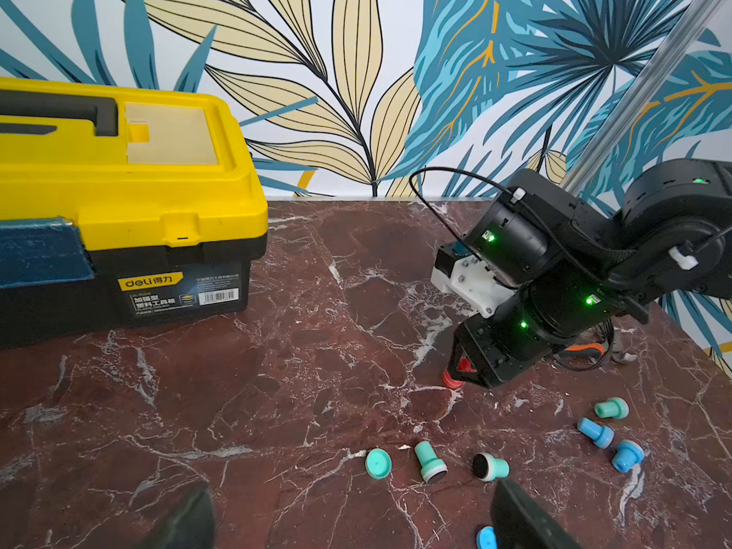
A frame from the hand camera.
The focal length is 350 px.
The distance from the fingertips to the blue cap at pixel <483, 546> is 0.322 meters.
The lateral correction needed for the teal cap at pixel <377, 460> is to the right.
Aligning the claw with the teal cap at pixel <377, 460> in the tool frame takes 0.024 meters to the right and 0.214 meters down.
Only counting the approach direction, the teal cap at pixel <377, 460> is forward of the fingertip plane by 0.188 meters.
